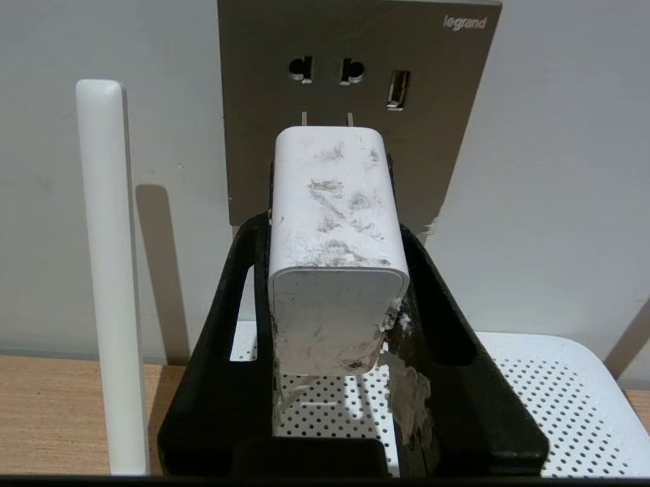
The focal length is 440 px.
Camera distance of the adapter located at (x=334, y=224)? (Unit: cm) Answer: 9.6
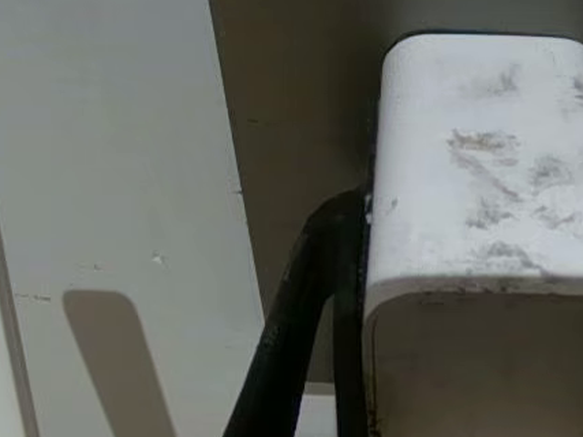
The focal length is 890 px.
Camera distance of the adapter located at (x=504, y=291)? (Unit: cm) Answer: 8.9
